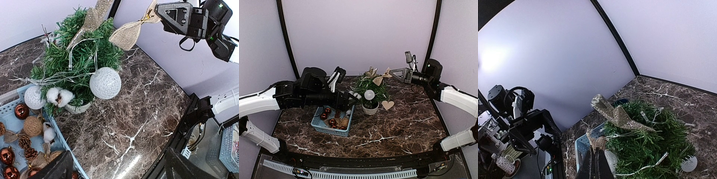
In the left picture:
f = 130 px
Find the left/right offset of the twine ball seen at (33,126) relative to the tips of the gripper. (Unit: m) left by 0.208
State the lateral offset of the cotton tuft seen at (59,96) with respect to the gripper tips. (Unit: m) left by 0.101
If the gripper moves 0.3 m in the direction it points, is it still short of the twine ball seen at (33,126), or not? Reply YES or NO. NO
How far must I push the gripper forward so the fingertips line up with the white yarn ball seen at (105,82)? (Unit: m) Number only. 0.111
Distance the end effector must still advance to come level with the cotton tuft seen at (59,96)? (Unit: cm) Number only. 12.3
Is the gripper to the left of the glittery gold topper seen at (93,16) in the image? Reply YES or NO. NO
